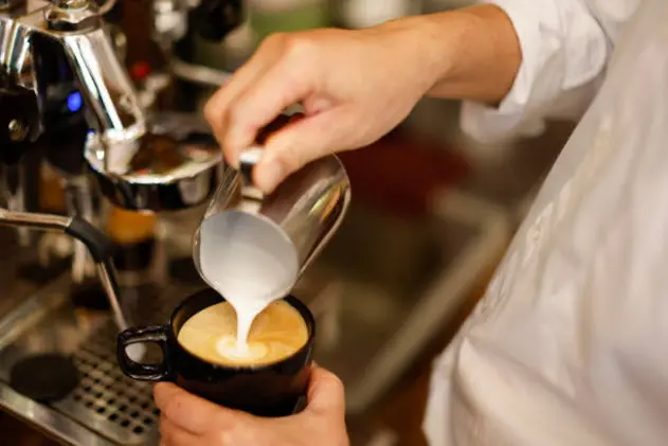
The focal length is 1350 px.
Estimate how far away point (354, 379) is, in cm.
107.5
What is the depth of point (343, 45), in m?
0.806
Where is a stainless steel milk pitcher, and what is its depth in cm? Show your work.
Location: (271, 220)
Opposite edges: (195, 261), (349, 182)
Size in pixels = sqrt((349 - 195)^2 + (261 - 182)^2) = 173 px
Real size ≈ 10.0 cm
Distance from the camera = focal length * real size / size in pixels = 1350 * 10.0 / 173 = 78.0 cm
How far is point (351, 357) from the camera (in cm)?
112.8
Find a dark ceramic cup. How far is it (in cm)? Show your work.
Location: (222, 378)
Opposite edges: (119, 342), (307, 385)
Size in pixels = sqrt((307 - 119)^2 + (385 - 342)^2) = 193 px
Real size ≈ 11.4 cm
Distance from the camera = focal length * real size / size in pixels = 1350 * 11.4 / 193 = 79.7 cm
